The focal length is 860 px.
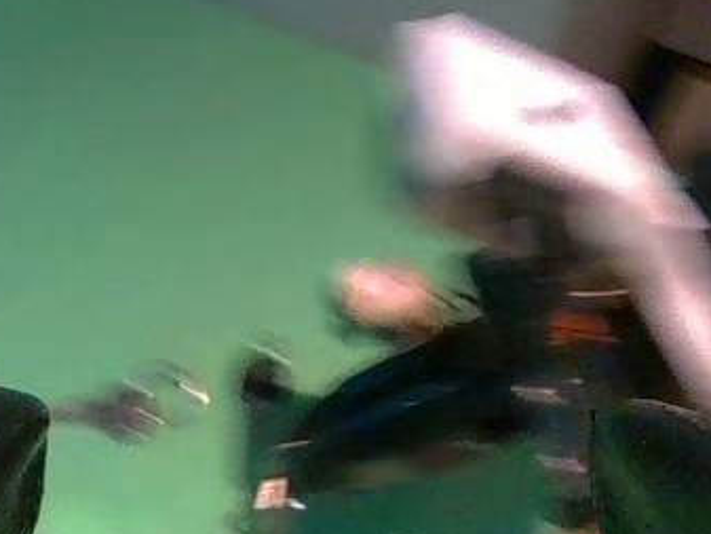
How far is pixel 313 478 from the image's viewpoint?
0.807 feet

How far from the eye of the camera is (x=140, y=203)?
0.410 m

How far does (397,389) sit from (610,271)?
2.80 inches

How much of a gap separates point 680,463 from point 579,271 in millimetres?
89

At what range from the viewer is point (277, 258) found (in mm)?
398

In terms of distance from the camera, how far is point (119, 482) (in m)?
0.290

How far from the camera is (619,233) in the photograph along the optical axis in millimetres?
166

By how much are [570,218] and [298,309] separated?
0.220 meters

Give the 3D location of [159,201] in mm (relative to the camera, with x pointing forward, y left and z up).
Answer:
(414, 95, 31)

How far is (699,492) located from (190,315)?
29.4 cm

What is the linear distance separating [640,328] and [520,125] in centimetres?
5.1

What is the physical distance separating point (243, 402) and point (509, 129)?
0.203 metres

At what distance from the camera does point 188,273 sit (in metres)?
0.378

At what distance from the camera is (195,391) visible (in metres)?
0.328

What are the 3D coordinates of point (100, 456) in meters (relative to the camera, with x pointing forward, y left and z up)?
(0.296, 0.091, -0.068)

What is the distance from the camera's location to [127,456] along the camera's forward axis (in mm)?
298

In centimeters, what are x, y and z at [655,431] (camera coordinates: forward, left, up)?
(9.2, -3.1, -1.7)

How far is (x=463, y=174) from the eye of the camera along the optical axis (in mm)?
149
